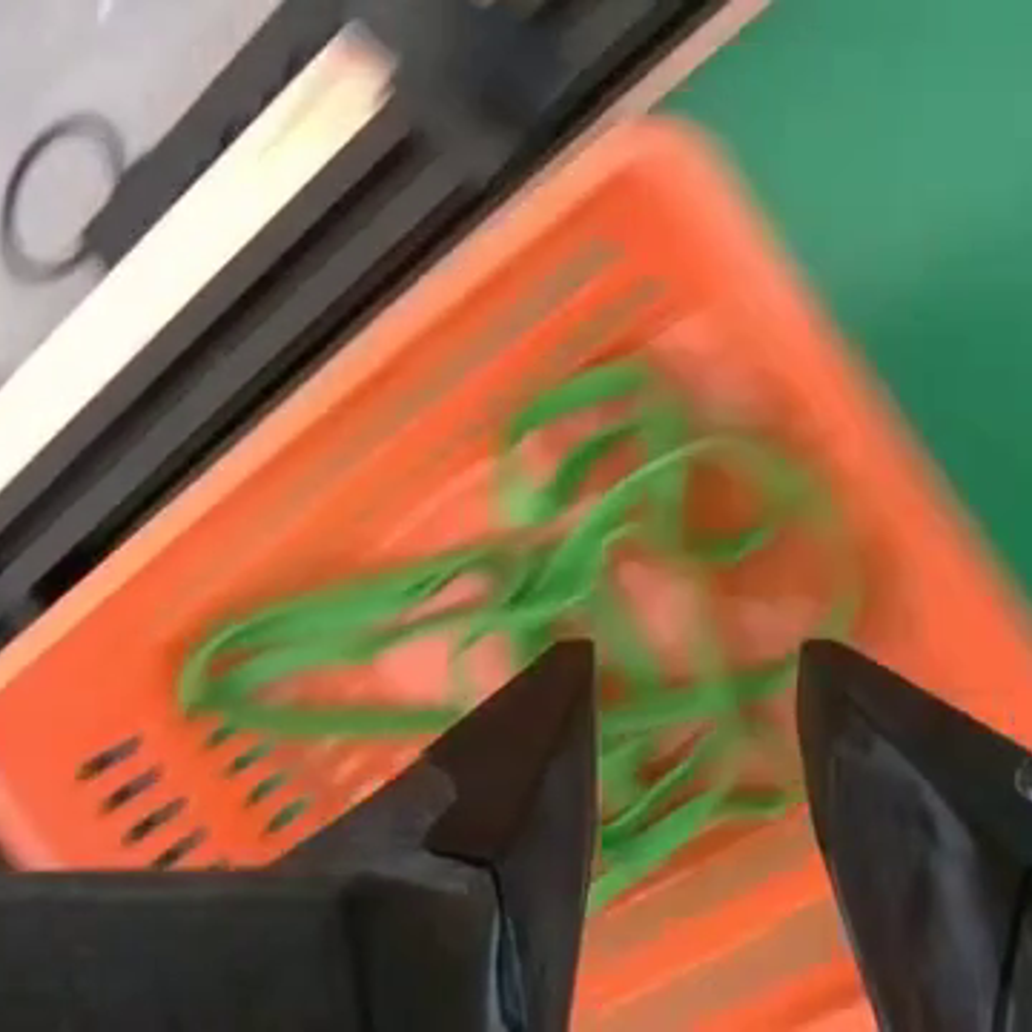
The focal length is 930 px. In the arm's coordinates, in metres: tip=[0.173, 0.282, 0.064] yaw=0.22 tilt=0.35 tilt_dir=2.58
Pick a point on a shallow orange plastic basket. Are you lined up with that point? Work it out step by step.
Shallow orange plastic basket: at (374, 471)
Spot straight below the gripper: (751, 594)
Error right in the picture ~ -0.060 m
Error up in the picture ~ 0.023 m
Picture right, in the arm's axes = (cos(yaw), sin(yaw)) = (cos(0.22), sin(0.22)) = (0.976, 0.218)
Picture up, in the arm's axes = (-sin(yaw), cos(yaw)) = (-0.218, 0.976)
Move = error right * picture right + error up * picture up = -0.060 * (0.976, 0.218) + 0.023 * (-0.218, 0.976) = (-0.064, 0.009) m
New position = tip + move = (0.173, 0.282) + (-0.064, 0.009) = (0.109, 0.291) m
Distance to move = sqrt((-0.064)**2 + 0.009**2) = 0.065 m
Lined up (within 0.02 m)? 0.065 >= 0.02, so no
